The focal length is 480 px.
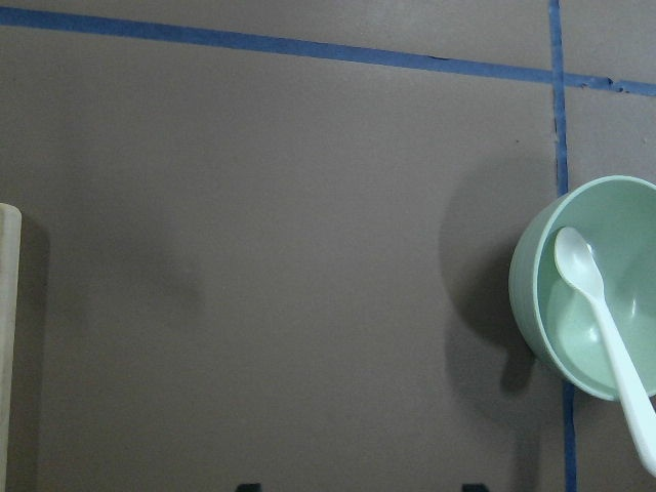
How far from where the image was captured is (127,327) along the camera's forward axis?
0.261 m

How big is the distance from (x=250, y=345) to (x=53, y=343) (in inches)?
4.06

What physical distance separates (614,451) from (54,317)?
1.246ft

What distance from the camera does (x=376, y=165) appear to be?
0.999 ft

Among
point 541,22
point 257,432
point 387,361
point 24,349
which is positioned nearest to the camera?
point 24,349

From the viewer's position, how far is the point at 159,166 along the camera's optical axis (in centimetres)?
26.9

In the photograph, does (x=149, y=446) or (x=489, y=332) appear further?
(x=489, y=332)

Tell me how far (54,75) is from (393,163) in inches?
7.87

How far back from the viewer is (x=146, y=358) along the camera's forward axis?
262 millimetres

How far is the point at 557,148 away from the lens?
13.49 inches

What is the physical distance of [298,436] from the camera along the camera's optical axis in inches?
11.14

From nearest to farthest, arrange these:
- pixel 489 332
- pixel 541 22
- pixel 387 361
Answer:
pixel 387 361 < pixel 489 332 < pixel 541 22

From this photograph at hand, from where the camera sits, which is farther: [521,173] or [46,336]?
[521,173]

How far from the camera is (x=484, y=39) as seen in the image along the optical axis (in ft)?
1.083

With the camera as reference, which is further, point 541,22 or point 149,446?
point 541,22

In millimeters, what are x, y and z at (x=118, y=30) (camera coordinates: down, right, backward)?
(-122, -118, -266)

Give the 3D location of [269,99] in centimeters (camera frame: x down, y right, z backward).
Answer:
(-9.0, -3.6, -28.8)

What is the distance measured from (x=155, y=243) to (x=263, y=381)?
0.331 ft

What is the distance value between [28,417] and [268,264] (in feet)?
0.484

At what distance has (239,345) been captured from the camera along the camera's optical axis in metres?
0.276

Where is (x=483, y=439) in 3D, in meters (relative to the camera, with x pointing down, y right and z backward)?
(0.126, 0.102, -0.316)

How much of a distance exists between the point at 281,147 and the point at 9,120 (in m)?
0.145

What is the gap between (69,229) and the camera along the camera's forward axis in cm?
25.5
